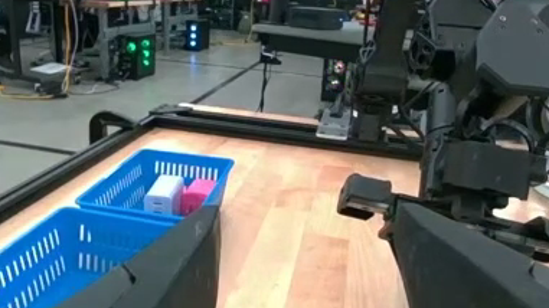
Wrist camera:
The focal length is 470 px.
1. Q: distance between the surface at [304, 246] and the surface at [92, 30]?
Estimated: 149.6 in.
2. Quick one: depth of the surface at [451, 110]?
It's roughly 14.5 in from the lens.
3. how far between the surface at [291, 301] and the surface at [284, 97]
~119.0 in
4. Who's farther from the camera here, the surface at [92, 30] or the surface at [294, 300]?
The farther one is the surface at [92, 30].
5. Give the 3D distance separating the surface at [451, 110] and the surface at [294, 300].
Straight line: 8.1 in.
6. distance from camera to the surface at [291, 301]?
Roughly 16.1 in from the viewpoint.
